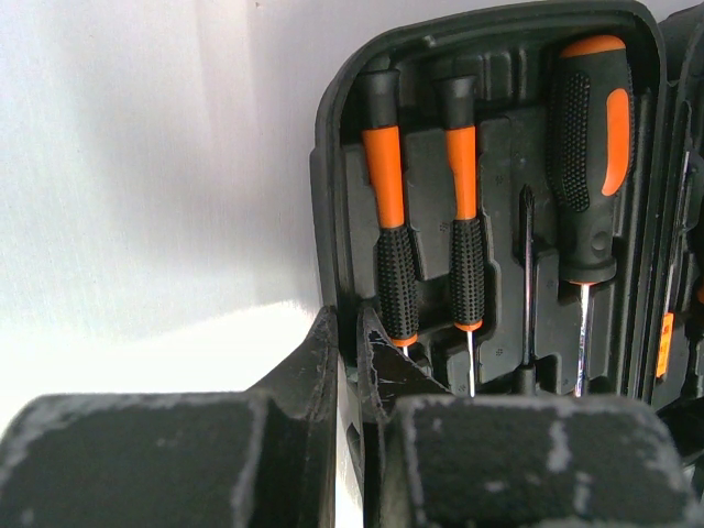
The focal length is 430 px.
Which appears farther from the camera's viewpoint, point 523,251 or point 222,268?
point 523,251

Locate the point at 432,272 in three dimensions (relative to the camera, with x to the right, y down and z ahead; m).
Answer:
(0.028, 0.003, 0.156)

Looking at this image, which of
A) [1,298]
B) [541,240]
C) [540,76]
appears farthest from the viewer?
[541,240]

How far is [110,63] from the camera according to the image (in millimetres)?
120

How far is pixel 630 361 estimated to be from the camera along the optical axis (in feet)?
0.704

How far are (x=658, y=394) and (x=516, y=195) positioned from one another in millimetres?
160

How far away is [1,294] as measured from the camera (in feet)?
0.409

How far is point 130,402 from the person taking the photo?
0.111 feet

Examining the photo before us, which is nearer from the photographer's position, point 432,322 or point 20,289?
point 20,289

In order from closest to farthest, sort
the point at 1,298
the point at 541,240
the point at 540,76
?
the point at 1,298, the point at 540,76, the point at 541,240

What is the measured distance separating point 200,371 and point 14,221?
0.242 feet

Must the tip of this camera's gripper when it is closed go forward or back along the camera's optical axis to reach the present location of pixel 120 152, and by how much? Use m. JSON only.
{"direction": "back", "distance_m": 0.022}

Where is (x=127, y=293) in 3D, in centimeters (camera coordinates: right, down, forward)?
(-7.4, 0.9, 13.8)

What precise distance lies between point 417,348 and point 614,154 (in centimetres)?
10.4

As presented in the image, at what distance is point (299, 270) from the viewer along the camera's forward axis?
160mm

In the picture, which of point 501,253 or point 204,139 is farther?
point 501,253

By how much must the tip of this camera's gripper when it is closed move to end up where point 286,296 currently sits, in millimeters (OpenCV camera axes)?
(-24, -7, 11)

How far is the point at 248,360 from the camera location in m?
0.161

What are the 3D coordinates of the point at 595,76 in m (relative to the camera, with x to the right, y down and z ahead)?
(0.085, -0.067, 0.151)

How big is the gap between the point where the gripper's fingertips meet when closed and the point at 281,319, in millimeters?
29

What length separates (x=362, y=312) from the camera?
138mm

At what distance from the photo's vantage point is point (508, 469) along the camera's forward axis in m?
0.030

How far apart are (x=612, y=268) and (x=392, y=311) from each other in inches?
4.23

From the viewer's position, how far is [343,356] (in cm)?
14.7

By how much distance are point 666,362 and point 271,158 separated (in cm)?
23.3

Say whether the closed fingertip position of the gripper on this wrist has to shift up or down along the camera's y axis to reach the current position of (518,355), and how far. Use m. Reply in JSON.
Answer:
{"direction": "down", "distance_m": 0.021}

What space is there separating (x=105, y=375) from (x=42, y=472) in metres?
0.129
